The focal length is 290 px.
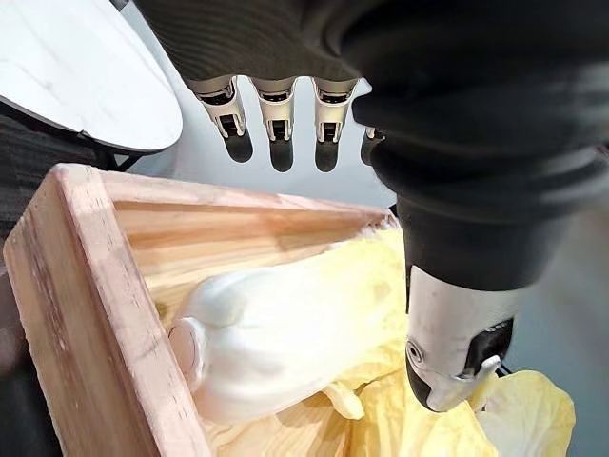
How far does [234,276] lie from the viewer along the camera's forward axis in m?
0.15

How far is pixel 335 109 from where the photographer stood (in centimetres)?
14.6

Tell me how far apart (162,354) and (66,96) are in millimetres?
652

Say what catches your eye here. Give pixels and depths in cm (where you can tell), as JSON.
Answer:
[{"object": "wooden crate", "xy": [76, 286], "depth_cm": 10.1}, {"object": "corner cabbage", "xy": [286, 334]}]

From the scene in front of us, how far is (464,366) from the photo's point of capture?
8.8cm

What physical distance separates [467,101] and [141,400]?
113 mm

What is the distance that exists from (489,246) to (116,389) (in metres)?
0.12

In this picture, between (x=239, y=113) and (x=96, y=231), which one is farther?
(x=239, y=113)

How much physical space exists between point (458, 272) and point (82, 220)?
122 mm

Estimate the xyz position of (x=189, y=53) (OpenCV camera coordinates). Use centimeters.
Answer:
(-3.5, -5.2, 8.2)

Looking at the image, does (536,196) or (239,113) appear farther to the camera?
(239,113)

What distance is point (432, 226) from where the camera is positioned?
0.07 m

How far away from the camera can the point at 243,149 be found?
0.17 m

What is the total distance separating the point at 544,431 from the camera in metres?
0.31

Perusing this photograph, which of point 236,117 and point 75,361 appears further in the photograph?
point 236,117

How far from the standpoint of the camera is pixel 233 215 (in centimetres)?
20.8

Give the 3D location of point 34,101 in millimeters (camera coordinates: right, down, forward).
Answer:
(-454, -222, 464)

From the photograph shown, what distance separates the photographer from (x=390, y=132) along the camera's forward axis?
0.06 meters
